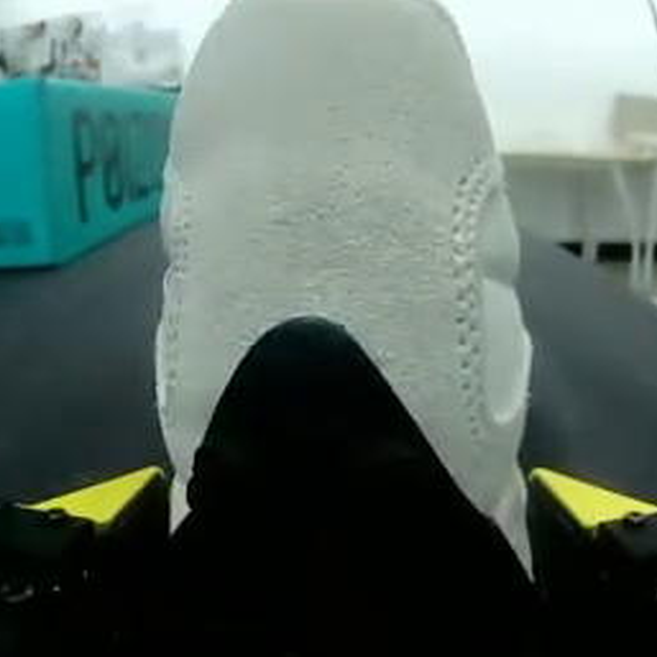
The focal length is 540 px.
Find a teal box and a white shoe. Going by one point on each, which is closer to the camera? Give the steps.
Teal box: at (26, 172), depth ≈ 37.1 cm
White shoe: at (333, 172), depth ≈ 9.7 cm
Compare the depths: 9.7 < 37.1
Answer: white shoe
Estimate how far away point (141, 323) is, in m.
0.279
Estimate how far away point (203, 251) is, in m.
0.099
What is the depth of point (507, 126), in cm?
298.9
